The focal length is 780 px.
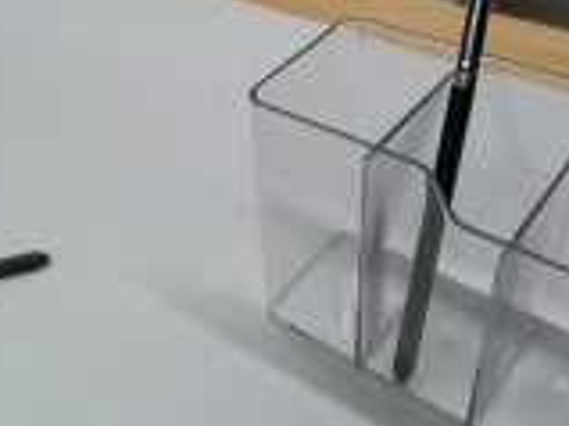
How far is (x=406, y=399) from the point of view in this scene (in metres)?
0.277

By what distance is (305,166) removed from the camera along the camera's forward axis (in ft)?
0.782

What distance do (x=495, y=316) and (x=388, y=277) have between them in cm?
3.3

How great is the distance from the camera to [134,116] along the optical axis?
405mm

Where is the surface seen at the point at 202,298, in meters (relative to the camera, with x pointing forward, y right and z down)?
(0.310, -0.033, 0.033)

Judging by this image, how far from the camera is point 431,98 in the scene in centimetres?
24.1

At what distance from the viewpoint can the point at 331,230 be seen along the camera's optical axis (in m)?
0.249

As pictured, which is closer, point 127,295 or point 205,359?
point 205,359

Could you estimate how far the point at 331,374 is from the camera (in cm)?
28.4

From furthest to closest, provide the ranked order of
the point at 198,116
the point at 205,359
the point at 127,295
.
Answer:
the point at 198,116
the point at 127,295
the point at 205,359

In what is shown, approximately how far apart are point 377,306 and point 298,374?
0.046m

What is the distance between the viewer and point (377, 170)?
22.0 cm

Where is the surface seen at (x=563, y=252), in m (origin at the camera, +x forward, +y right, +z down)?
(0.269, 0.090, 0.012)

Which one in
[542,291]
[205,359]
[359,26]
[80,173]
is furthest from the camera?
[80,173]

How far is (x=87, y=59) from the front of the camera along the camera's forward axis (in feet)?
1.479

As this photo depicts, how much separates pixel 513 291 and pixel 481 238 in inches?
0.68

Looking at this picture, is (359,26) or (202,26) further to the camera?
(202,26)

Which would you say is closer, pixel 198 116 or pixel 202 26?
pixel 198 116

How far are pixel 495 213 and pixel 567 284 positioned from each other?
6.8 cm

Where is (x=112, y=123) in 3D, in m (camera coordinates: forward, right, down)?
(0.400, -0.091, -0.047)

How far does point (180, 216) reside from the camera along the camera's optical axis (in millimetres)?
345

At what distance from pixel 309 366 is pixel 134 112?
7.24 inches

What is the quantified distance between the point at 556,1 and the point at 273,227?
5.359ft
